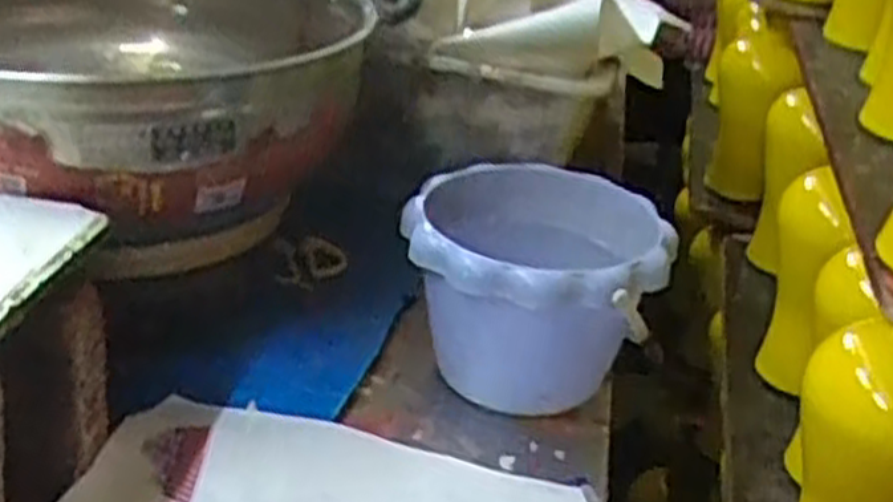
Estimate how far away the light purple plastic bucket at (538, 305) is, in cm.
66.9
